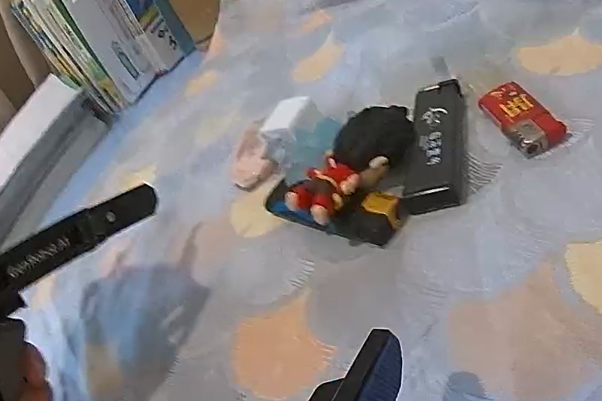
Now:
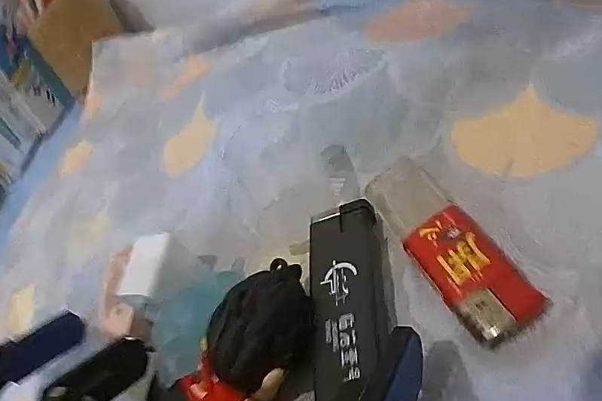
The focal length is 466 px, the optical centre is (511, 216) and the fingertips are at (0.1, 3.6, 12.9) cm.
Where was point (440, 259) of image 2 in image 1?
[501, 105]
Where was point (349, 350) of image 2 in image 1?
[434, 149]
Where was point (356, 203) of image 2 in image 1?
[449, 81]
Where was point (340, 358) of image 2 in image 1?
[428, 153]
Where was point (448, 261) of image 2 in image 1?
[506, 106]
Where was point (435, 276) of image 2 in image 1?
[497, 114]
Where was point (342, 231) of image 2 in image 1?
[439, 93]
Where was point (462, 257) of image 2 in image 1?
[516, 104]
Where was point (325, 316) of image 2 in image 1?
[420, 133]
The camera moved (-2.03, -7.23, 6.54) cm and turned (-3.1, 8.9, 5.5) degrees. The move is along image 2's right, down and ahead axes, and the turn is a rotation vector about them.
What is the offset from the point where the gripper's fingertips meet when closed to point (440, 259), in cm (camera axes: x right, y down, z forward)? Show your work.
In image 1: (501, 105)
Lens distortion: small
Without the rotation = (501, 105) rotated by (3.1, -8.9, -5.5) degrees = (415, 81)
Shift in y = 81 - 259 = -178 px
Pixels from centre = 81 - 216 = -135 px
Depth = (focal length · move down - pixels from centre · move ahead) / shift = (466 · (-7.23) - (-135) · 6.54) / (-178) = (-3369.18 - (-882.9)) / (-178) = -2486.28 / (-178) = 14.0 cm
Right of the camera = (x - centre x) · depth / focal length = (440 - 511) · 14.0 / 466 = -2.1 cm
Down from the camera = (y - centre y) · depth / focal length = (259 - 216) · 14.0 / 466 = 1.3 cm
Offset = (right, down, depth) - fingertips = (-2.1, 1.3, 14.0) - (0.1, 3.6, 12.9) = (-2.2, -2.3, 1.1) cm
Is that point where the fingertips would close? no
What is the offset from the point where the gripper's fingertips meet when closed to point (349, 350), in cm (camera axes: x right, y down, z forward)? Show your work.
In image 1: (434, 149)
Lens distortion: noticeable, but triangulation still works here
Without the rotation = (434, 149) rotated by (3.1, -8.9, -5.5) degrees = (348, 131)
Shift in y = 131 - 350 = -219 px
Pixels from centre = 131 - 216 = -85 px
Depth = (focal length · move down - pixels from centre · move ahead) / shift = (466 · (-7.23) - (-85) · 6.54) / (-219) = (-3369.18 - (-555.9)) / (-219) = -2813.28 / (-219) = 12.8 cm
Right of the camera ≈ -4.8 cm
Down from the camera ≈ 4.0 cm
Offset = (right, down, depth) - fingertips = (-4.8, 4.0, 12.8) - (0.1, 3.6, 12.9) = (-4.9, 0.4, -0.1) cm
Is that point where the fingertips would close? maybe
